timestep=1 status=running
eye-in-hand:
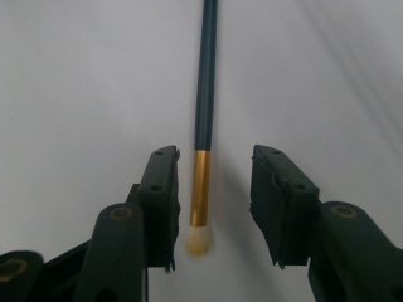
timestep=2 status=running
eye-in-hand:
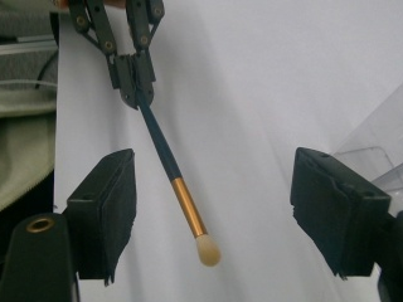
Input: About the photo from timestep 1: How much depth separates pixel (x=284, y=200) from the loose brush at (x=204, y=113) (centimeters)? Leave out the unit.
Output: 5.5
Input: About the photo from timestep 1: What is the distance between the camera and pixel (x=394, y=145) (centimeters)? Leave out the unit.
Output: 12.4
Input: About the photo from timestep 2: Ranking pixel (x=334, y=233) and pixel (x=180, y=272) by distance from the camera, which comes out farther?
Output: pixel (x=180, y=272)
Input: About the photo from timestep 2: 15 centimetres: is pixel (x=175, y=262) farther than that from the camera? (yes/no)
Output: yes
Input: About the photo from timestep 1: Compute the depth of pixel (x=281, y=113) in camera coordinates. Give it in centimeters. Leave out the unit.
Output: 12.9
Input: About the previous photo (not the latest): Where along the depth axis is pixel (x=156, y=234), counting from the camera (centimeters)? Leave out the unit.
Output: 7.2
